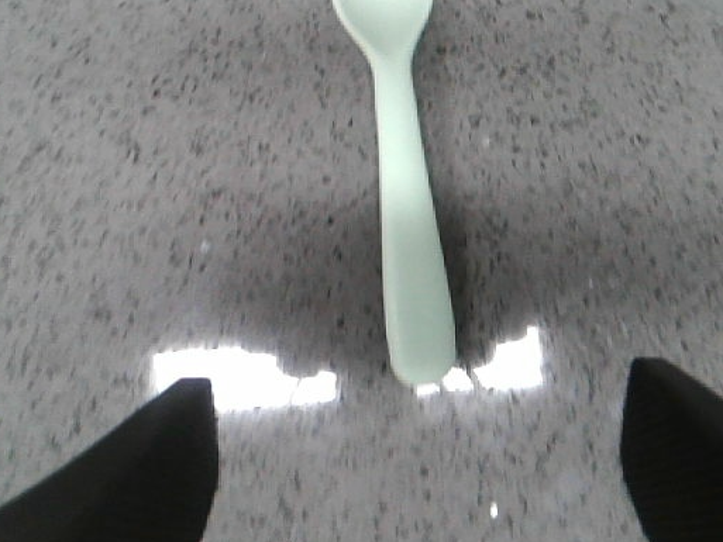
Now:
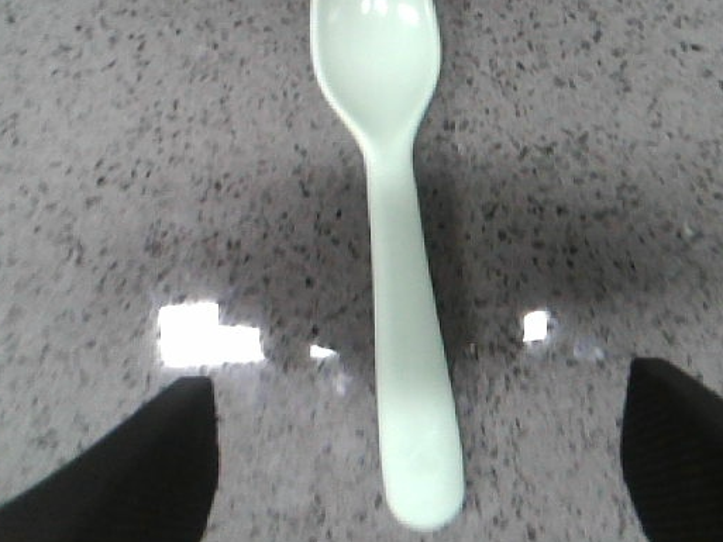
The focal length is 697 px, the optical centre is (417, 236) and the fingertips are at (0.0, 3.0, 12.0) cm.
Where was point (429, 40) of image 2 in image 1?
out of view
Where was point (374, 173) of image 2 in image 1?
[379, 80]
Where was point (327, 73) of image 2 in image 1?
out of view
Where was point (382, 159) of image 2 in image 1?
[387, 68]
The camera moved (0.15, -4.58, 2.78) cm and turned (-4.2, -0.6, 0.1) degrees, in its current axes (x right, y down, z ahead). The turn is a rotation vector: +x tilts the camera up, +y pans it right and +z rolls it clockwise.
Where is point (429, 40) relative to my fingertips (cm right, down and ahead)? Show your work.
Match in image 1: out of view, so can't triangulate
Depth ≈ 17.6 cm
Right of the camera = (x - centre x) * depth / focal length = (429 - 417) * 17.6 / 697 = 0.3 cm
Down from the camera = (y - centre y) * depth / focal length = (40 - 236) * 17.6 / 697 = -4.9 cm
Offset = (right, down, depth) - fingertips = (0.3, -4.9, 17.6) - (0.0, 3.0, 12.0) = (0.3, -7.9, 5.6) cm
Between the fingers? no
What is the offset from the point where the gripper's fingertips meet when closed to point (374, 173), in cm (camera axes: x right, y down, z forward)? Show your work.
Match in image 1: (379, 80)
Lens distortion: small
With the camera's turn undone = (379, 80) rotated by (4.2, 0.6, -0.1) degrees = (385, 26)
Disparity in y = 26 - 173 = -147 px
Pixels from centre = 26 - 236 = -210 px
Depth = (focal length * move down - pixels from centre * move ahead) / disparity = (697 * (-4.58) - (-210) * 2.78) / (-147) = (-3192.26 - (-583.8)) / (-147) = -2608.46 / (-147) = 17.7 cm
Right of the camera = (x - centre x) * depth / focal length = (374 - 417) * 17.7 / 697 = -1.1 cm
Down from the camera = (y - centre y) * depth / focal length = (173 - 236) * 17.7 / 697 = -1.6 cm
Offset = (right, down, depth) - fingertips = (-1.1, -1.6, 17.7) - (0.0, 3.0, 12.0) = (-1.1, -4.6, 5.7) cm
Between the fingers? no
